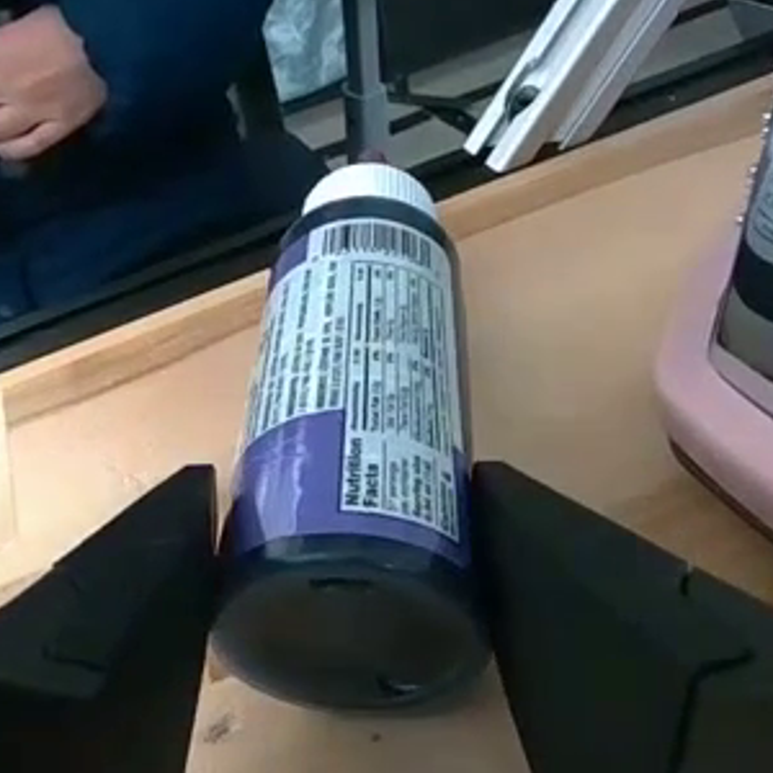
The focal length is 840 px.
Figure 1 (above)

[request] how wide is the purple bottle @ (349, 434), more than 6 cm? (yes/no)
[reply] no
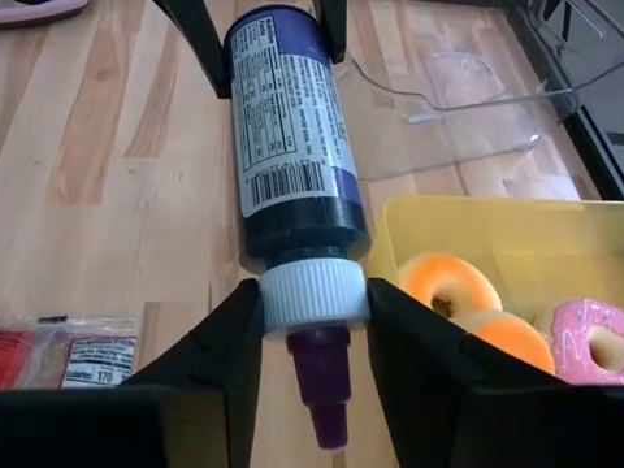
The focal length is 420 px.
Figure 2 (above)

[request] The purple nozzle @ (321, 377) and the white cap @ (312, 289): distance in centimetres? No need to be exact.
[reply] approx. 2 cm
